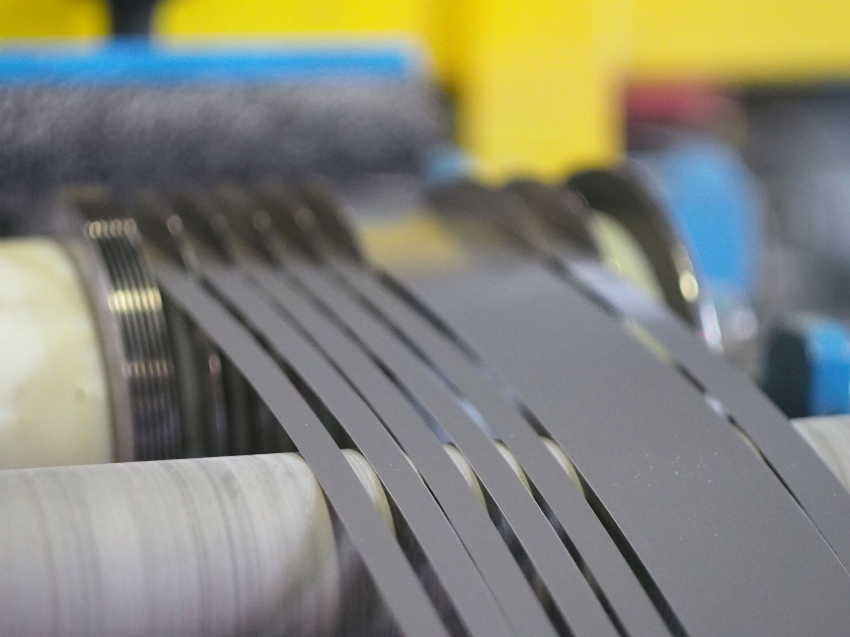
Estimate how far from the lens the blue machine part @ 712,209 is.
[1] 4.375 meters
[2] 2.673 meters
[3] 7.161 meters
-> 2
